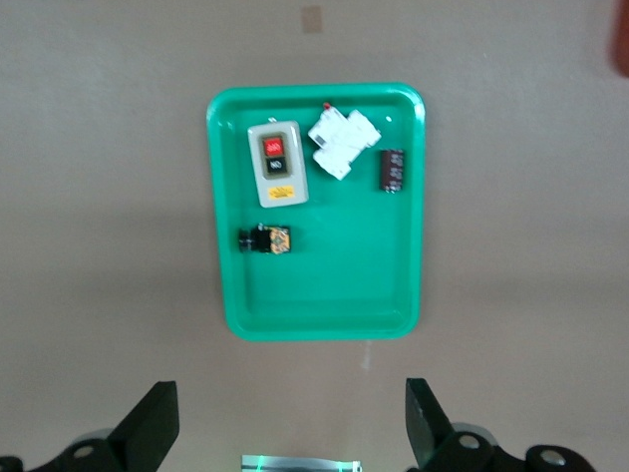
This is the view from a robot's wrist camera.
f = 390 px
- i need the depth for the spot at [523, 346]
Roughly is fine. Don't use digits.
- fifty-six centimetres
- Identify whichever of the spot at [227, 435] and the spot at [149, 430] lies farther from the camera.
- the spot at [227, 435]
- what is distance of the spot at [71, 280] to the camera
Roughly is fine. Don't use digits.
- fifty-five centimetres
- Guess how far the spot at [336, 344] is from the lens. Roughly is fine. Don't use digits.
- fifty-six centimetres
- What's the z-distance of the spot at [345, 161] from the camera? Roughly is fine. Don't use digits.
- forty-seven centimetres
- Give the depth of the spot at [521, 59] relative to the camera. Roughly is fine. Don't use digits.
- forty-seven centimetres
